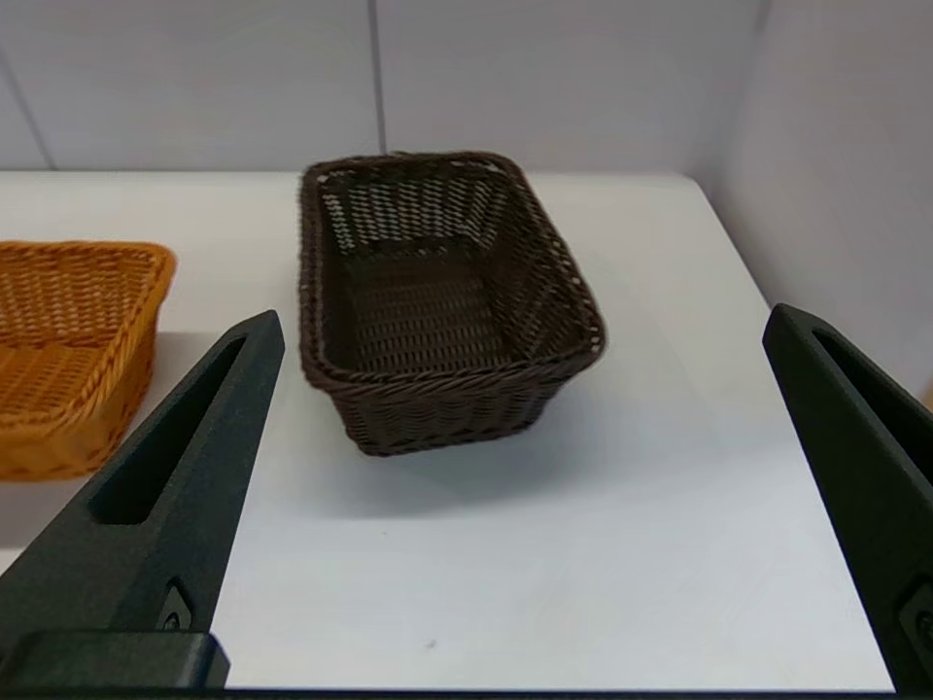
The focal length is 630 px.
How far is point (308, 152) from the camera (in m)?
0.746
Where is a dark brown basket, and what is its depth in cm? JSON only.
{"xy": [452, 322], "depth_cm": 55.1}
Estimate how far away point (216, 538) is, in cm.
9.0
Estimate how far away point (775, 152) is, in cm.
63.2
